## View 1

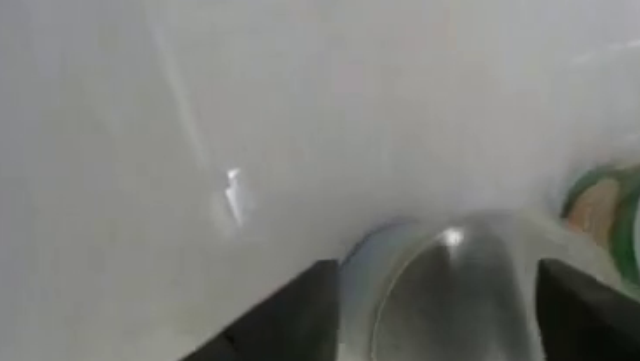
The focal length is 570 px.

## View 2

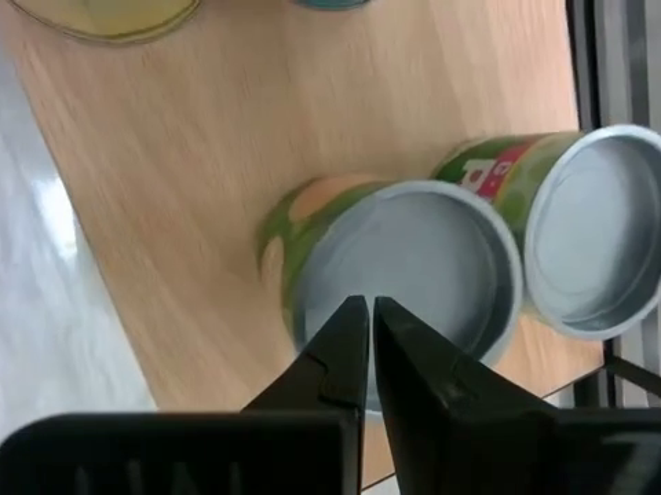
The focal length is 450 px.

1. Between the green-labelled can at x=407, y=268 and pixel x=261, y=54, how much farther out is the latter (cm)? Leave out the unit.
3.0
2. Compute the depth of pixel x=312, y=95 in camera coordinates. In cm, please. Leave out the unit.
15.3
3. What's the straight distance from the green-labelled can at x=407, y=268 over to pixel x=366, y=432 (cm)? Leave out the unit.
9.6
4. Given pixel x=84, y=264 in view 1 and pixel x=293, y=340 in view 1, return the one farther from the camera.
pixel x=84, y=264 in view 1
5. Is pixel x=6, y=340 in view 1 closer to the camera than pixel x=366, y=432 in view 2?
No.
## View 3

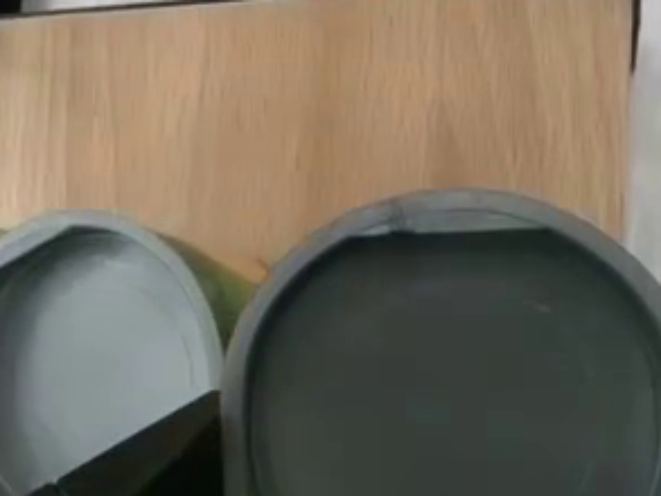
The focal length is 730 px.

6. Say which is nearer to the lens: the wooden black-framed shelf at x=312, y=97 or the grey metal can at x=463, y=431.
grey metal can
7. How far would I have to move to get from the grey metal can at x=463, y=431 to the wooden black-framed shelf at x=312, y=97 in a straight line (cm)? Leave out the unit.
11.2
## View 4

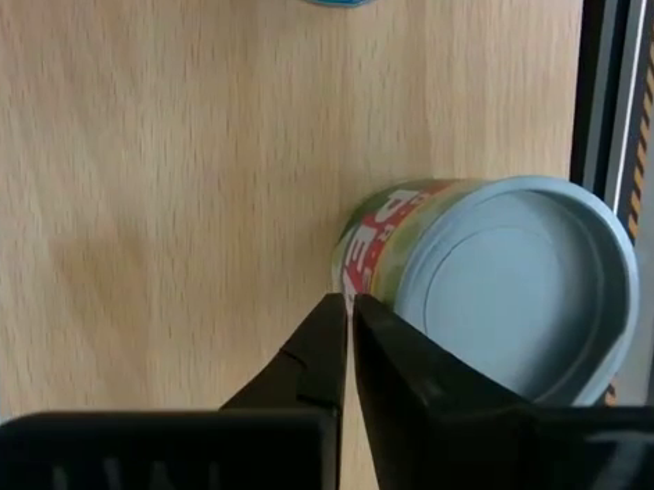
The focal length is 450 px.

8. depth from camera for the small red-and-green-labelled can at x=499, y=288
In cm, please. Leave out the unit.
11.4
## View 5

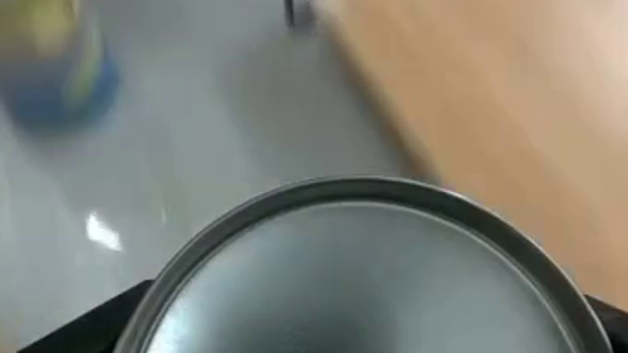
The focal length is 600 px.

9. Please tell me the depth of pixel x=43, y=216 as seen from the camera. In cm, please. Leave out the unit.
29.6
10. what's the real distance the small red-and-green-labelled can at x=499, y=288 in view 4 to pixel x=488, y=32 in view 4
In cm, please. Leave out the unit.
9.6
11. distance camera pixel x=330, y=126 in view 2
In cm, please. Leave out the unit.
15.7
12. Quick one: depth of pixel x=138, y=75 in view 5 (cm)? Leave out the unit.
34.9
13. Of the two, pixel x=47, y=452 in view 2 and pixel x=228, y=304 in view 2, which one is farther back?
pixel x=228, y=304 in view 2
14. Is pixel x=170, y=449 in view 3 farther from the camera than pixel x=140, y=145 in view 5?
No.
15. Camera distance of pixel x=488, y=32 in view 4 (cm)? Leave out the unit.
15.8
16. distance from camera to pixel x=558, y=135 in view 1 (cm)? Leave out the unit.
24.0
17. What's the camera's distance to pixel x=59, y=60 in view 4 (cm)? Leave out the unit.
12.9
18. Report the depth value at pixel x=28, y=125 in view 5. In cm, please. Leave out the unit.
32.3
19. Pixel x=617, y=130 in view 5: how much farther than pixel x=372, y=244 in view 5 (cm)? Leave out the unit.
17.8
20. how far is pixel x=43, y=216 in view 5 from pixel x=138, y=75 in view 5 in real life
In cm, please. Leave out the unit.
10.0
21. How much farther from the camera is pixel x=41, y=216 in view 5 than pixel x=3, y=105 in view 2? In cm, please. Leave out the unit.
13.4
